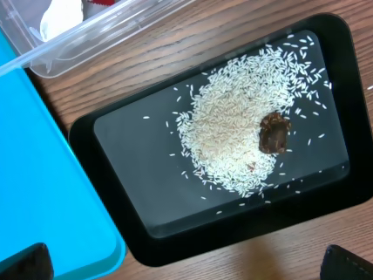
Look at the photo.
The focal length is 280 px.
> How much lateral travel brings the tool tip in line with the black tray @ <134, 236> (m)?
0.062 m to the left.
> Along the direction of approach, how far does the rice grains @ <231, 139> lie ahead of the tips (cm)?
20.8 cm.
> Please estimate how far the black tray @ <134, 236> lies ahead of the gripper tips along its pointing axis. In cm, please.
19.5 cm.
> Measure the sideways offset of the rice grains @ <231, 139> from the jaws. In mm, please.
48 mm to the right.
